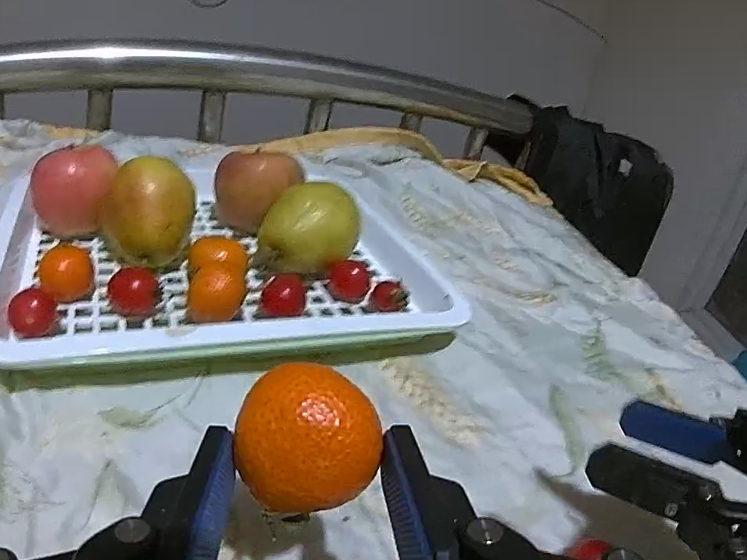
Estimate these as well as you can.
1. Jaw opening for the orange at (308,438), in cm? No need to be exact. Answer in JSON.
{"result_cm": 4}
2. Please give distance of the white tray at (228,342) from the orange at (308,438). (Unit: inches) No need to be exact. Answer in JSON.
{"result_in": 6}
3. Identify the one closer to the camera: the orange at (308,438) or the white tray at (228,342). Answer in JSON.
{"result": "orange"}
